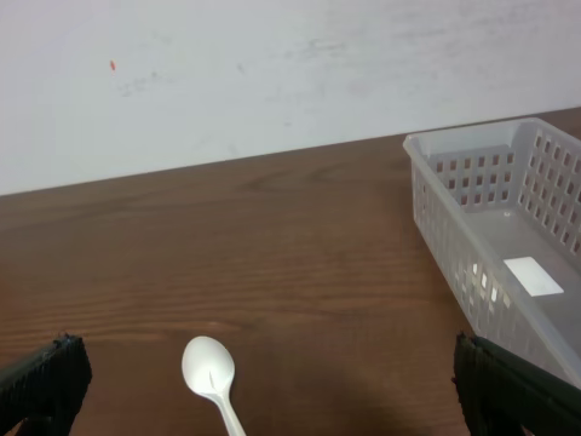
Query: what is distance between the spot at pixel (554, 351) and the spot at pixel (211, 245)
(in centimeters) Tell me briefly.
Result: Just about 31.9 cm.
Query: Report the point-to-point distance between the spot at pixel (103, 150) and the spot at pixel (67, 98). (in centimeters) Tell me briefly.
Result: About 8.7 cm, straight-line.
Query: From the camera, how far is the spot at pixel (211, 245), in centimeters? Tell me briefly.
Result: 42.4 cm from the camera.
